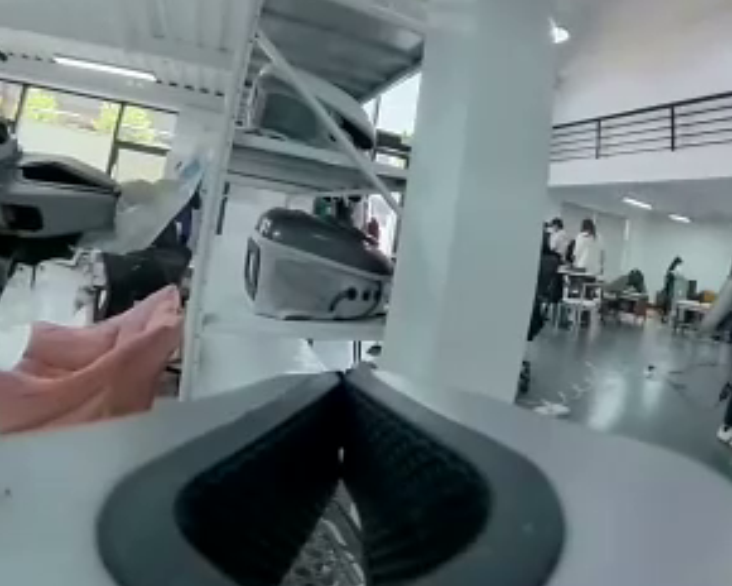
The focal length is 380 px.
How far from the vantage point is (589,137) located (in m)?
5.742

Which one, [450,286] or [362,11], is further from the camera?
[362,11]

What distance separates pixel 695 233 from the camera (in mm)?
5524

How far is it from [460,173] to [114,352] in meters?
1.203

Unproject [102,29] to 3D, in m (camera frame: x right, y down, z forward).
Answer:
(-2.822, -2.604, 2.842)

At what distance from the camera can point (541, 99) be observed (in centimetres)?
74.5

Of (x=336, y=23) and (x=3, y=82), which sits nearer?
(x=336, y=23)

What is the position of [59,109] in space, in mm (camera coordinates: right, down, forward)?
(-4533, -2410, 4178)

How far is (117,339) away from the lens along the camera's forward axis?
160.7 centimetres

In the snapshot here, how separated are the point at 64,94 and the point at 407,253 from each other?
6.161 m

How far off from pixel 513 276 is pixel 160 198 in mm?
722

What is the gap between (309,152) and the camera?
2.978ft

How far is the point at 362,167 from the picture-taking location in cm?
92.0

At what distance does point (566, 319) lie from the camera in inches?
175.86

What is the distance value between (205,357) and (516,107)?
154.9cm

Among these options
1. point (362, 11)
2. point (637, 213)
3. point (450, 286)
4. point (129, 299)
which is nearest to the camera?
point (450, 286)

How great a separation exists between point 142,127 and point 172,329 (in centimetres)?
500.7

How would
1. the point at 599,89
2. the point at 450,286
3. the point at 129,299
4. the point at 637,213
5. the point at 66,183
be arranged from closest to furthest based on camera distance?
1. the point at 66,183
2. the point at 450,286
3. the point at 129,299
4. the point at 599,89
5. the point at 637,213

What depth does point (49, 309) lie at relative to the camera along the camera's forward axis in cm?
277.9

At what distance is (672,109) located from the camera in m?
4.347

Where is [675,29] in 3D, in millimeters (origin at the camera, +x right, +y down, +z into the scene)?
(4854, -3647, 3973)

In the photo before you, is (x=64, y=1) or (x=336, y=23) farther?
(x=64, y=1)

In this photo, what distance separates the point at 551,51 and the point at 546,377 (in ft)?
8.643
